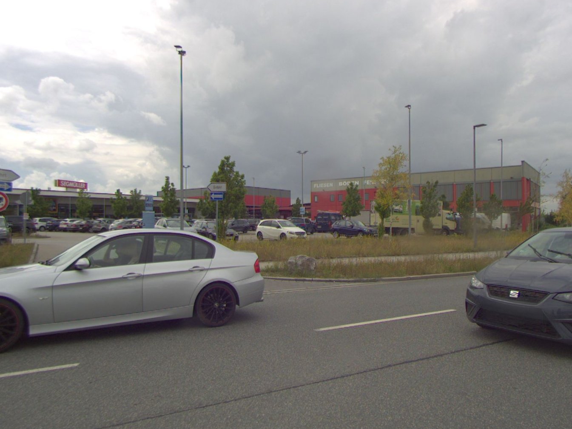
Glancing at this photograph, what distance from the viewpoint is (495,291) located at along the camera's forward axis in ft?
16.8

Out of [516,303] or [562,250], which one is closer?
[516,303]

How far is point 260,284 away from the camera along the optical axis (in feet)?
23.0

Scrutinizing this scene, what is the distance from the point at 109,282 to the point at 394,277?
332 inches

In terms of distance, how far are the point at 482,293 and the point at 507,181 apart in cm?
8183

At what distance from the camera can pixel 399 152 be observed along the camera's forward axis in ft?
74.2

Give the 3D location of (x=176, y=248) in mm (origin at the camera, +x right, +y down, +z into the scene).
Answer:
(-1656, 490, 6325)

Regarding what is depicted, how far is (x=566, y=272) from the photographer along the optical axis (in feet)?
15.7

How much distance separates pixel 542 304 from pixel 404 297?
3.76 m

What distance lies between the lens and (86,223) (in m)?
47.3

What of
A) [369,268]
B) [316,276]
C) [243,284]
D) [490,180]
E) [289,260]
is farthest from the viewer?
[490,180]

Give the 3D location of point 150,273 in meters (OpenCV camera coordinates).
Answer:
(-1.85, 0.77, 5.68)

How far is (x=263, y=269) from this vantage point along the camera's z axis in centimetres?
659

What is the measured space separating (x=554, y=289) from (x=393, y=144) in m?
18.7

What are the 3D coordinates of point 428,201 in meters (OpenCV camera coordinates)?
(11.83, -1.05, 34.78)

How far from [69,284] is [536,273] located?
5628 millimetres

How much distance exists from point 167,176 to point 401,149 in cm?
3033

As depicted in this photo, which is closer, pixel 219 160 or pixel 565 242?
pixel 565 242

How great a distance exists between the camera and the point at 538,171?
35091 millimetres

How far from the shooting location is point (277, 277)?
683cm

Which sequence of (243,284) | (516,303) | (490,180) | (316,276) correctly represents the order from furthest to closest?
(490,180) → (316,276) → (243,284) → (516,303)

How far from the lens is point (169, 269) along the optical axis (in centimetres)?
584
